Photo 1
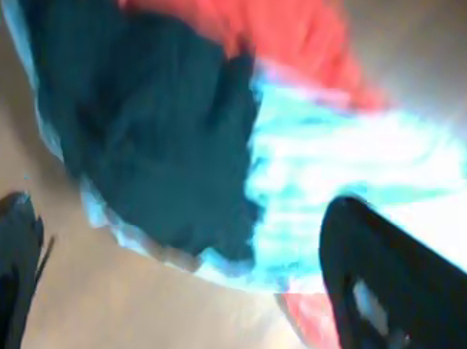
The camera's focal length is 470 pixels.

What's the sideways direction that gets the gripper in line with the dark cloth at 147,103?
Left
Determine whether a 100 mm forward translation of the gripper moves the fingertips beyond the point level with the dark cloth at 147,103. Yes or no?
No
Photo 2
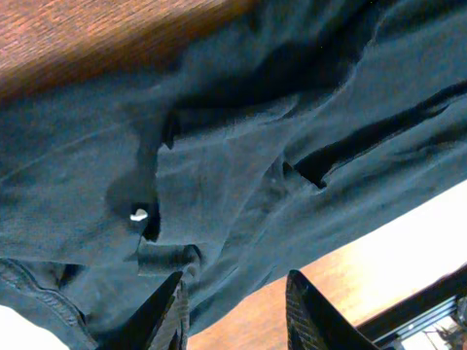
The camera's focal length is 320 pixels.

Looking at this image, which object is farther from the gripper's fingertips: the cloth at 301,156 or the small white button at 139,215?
The cloth
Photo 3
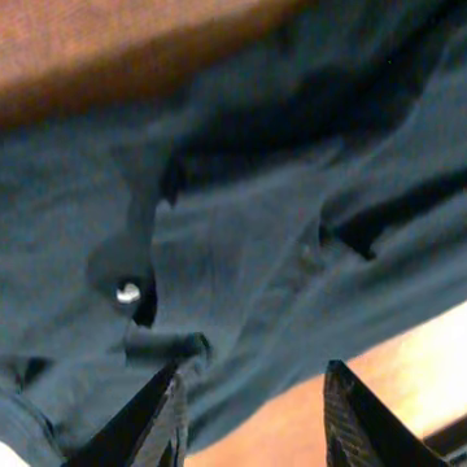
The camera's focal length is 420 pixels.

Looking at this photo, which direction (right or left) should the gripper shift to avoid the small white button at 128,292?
Right
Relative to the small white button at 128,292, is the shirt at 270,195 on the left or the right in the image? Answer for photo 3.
Right
